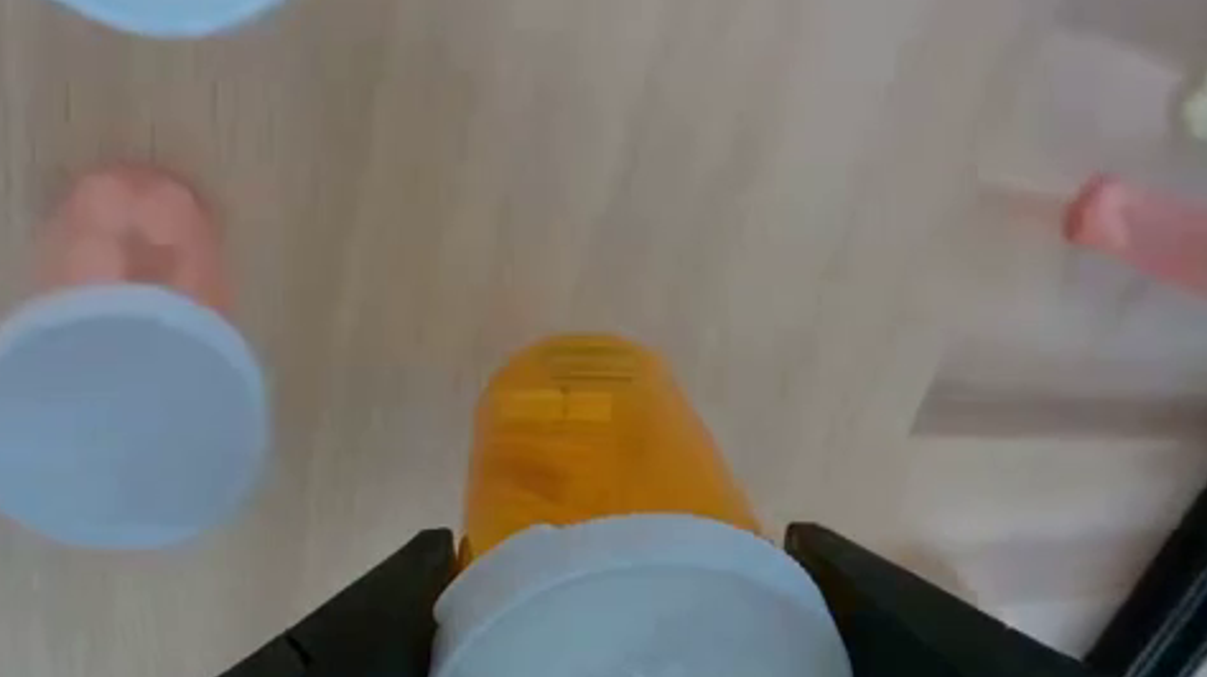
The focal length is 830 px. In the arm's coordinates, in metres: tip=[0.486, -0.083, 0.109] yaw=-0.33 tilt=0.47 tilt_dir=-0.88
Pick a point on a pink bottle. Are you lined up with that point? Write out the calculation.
Pink bottle: pixel (113, 395)
Where the gripper would land: (613, 568)
Error right in the picture: about -0.051 m
Error up in the picture: about 0.038 m
Picture right, in the arm's axes = (cos(yaw), sin(yaw)) = (cos(-0.33), sin(-0.33)) = (0.946, -0.324)
Picture up, in the arm's axes = (-sin(yaw), cos(yaw)) = (0.324, 0.946)
Move = error right * picture right + error up * picture up = -0.051 * (0.946, -0.324) + 0.038 * (0.324, 0.946) = (-0.036, 0.052) m
New position = tip + move = (0.486, -0.083) + (-0.036, 0.052) = (0.450, -0.031) m
Distance to move = sqrt((-0.036)^2 + 0.052^2) = 0.063 m
Lined up (within 0.02 m)? 0.063 >= 0.02, so no
